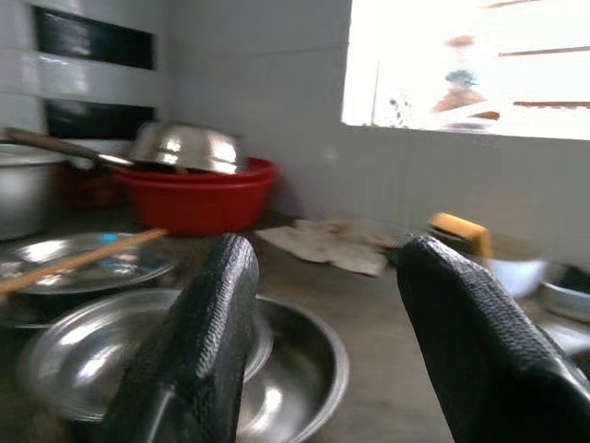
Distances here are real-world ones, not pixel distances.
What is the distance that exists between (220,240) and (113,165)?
0.559 metres

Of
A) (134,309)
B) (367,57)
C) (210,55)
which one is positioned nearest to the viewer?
(134,309)

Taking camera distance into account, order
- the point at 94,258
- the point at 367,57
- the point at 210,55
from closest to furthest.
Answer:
1. the point at 94,258
2. the point at 367,57
3. the point at 210,55

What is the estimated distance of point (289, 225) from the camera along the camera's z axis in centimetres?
71.4

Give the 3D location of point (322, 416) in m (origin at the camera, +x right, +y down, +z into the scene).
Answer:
(0.014, 0.109, 0.204)

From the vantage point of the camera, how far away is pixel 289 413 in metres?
0.242

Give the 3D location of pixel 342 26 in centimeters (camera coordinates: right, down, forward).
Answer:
(8.5, -35.1, 68.8)

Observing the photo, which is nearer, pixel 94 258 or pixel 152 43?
pixel 94 258

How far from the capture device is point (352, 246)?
587 millimetres

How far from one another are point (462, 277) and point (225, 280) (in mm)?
47

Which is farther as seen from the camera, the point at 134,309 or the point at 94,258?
the point at 94,258

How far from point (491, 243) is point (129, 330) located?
1.516 feet

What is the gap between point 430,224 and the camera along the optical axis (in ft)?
1.541

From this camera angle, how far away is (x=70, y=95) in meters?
0.867

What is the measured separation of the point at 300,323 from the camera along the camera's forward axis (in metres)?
0.303

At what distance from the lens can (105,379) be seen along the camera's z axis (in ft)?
0.843

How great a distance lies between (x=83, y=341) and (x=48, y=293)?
6.7 centimetres

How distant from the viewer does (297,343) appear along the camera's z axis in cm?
29.5

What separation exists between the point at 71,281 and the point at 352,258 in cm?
35.2

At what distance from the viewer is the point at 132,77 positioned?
0.947 meters

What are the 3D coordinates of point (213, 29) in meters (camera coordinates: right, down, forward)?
(-0.190, -0.429, 0.856)

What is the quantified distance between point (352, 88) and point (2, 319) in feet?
2.037

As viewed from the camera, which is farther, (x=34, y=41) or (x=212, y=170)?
(x=34, y=41)
